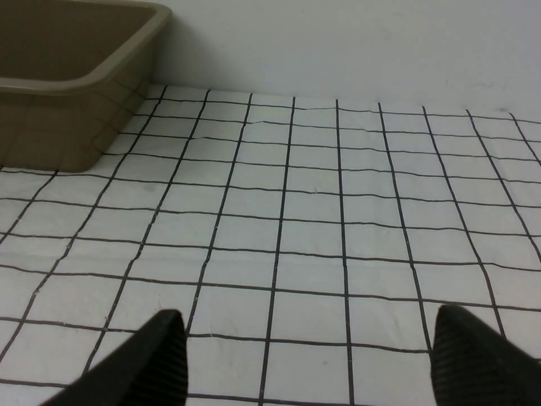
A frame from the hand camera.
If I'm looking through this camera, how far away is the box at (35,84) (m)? 0.390 m
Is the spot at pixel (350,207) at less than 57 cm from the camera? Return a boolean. True
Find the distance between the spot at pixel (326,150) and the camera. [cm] 48.3 cm
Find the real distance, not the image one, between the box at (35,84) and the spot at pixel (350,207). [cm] 25.5 cm
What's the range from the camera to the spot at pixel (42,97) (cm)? 39.7 cm
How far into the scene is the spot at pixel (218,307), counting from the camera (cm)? 31.9 cm
